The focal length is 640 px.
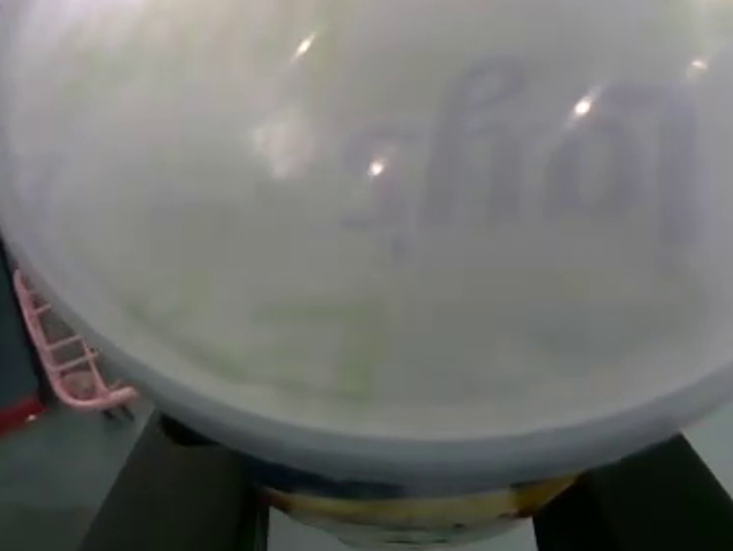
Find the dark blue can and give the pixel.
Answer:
(437, 180)

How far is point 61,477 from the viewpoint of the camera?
38.34 inches

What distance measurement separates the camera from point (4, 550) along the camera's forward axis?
924 mm

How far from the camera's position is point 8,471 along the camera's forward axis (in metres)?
0.965

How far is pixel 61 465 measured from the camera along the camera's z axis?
98.0cm
